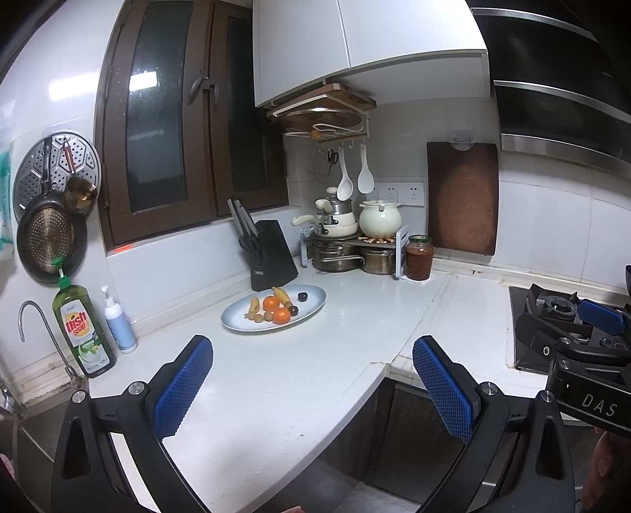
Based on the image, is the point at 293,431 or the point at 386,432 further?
the point at 386,432

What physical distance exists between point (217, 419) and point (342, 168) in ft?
2.88

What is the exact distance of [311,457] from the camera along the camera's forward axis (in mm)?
271

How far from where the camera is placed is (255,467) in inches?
9.57

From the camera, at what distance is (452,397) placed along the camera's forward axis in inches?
2.72

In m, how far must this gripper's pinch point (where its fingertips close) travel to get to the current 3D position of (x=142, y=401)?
0.09

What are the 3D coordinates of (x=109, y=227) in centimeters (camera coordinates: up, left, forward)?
(11.5, 57.9, 50.3)

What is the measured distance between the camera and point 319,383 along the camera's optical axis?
408 millimetres

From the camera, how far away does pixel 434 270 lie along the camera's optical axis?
0.87 meters

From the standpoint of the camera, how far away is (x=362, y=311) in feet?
2.10

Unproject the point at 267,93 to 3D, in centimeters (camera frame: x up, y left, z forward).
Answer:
(61.8, 16.2, 68.8)

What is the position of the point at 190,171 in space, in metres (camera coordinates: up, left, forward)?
(0.301, 0.383, 0.647)

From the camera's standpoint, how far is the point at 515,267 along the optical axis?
658mm

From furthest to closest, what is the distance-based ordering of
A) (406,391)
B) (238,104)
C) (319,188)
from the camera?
(319,188) → (238,104) → (406,391)

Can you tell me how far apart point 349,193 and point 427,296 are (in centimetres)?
46.3

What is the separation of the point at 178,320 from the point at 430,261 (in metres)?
0.85

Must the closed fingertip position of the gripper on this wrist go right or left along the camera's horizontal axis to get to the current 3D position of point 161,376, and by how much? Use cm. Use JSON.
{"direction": "left", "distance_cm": 5.6}

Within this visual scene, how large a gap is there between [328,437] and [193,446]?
0.697 ft

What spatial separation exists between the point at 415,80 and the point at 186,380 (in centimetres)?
84.2

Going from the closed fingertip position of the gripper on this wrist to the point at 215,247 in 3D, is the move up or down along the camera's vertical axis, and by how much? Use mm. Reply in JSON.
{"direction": "up", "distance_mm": 101}

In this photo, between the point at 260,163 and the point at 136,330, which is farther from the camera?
the point at 260,163

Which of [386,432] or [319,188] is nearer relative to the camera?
[386,432]

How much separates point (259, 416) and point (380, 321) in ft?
1.22

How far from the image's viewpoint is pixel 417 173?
0.81 meters

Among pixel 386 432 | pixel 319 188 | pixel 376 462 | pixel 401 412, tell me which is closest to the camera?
pixel 401 412

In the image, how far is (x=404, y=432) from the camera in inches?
18.87

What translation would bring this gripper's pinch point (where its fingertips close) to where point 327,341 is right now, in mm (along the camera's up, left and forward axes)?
(-131, -33, 399)
